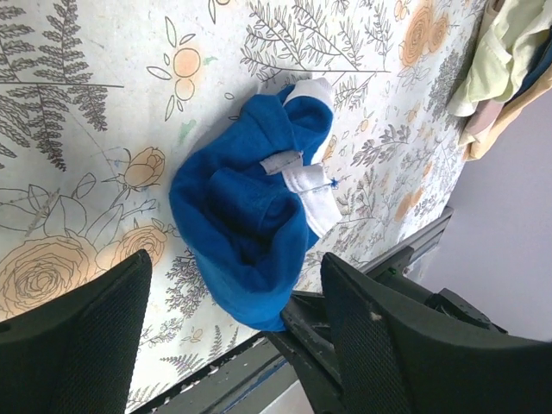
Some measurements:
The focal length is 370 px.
Compared with the point at x=463, y=184, is the point at x=314, y=268 farther from the camera? Yes or no?
Answer:
no
Report the point-to-point distance between the point at x=314, y=268 and the point at x=463, y=184. Use m. Number only.
Answer:
0.495
From where this photo was taken, how far away is the point at x=72, y=310 in m? Number only.
Answer:
0.082
Can you measure the point at x=172, y=391 to the point at x=72, y=310 in m? Number only.
Answer:
0.180
I'd like to know the distance between the point at x=59, y=67 and the point at x=147, y=147. Use m. Number only.
Answer:
0.043
Estimate depth: the point at x=59, y=67. Use m. Number only.
Answer:
0.105
Is the point at x=147, y=147 out past 0.27 metres from the camera? Yes or no?
Answer:
no
What's farther from the viewpoint: the point at x=241, y=91 or the point at x=172, y=391?
Answer:
point at x=172, y=391
